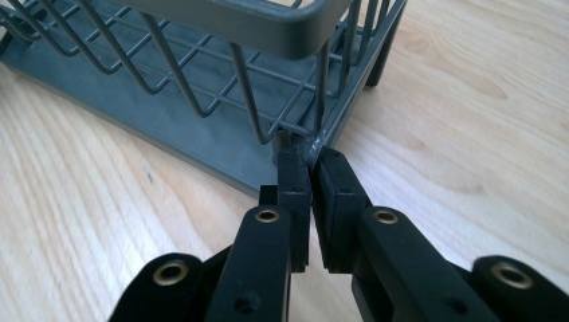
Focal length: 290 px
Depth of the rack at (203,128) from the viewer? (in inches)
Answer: ~6.0 inches.
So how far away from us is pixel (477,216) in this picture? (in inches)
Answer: ~5.3 inches.
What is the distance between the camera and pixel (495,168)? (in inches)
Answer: ~5.7 inches.
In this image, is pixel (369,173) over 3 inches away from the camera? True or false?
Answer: True.
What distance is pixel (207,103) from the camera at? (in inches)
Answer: ~6.3 inches.
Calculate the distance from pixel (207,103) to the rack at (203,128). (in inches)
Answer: ~0.7 inches.
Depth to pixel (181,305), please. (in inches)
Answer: ~2.0 inches.
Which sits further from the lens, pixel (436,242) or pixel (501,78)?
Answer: Pixel (501,78).
